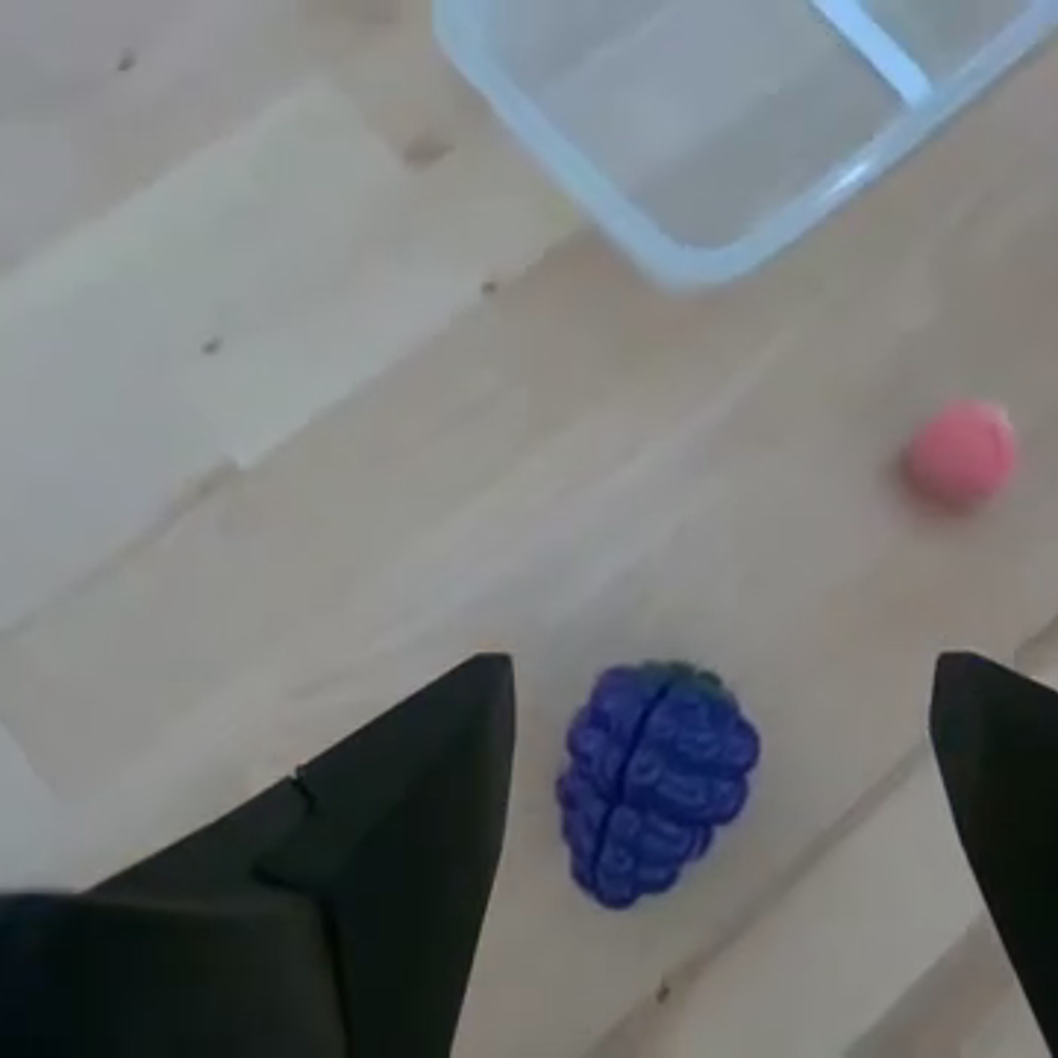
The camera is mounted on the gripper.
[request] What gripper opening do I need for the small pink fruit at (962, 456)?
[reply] Something like 31 mm.
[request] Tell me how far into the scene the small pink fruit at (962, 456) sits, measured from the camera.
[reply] Maybe 274 mm.
